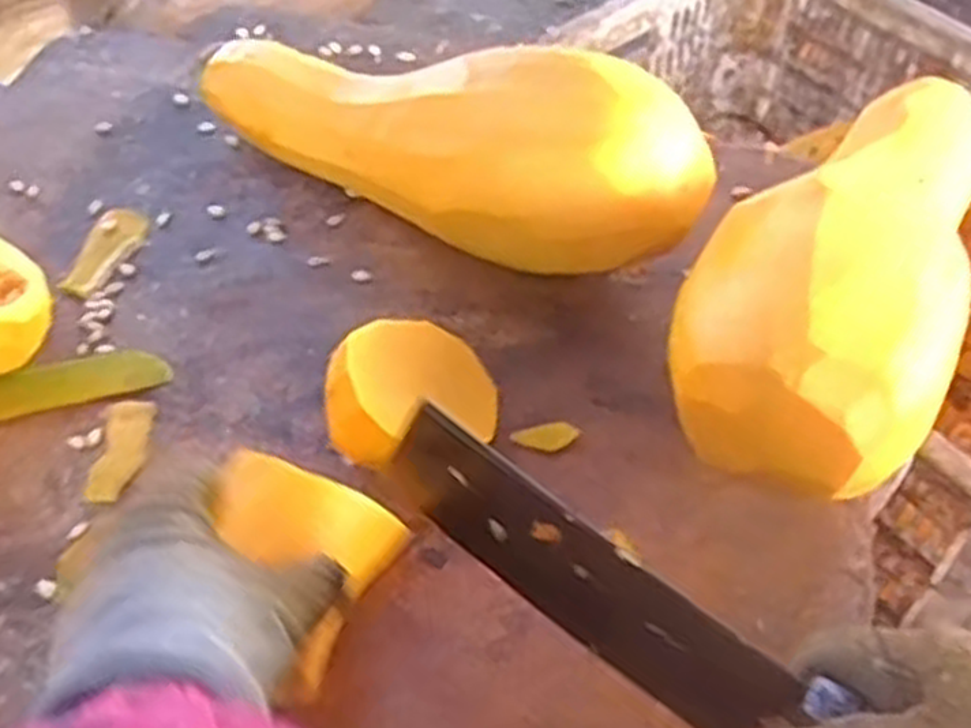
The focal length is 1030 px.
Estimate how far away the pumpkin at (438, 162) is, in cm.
59.1
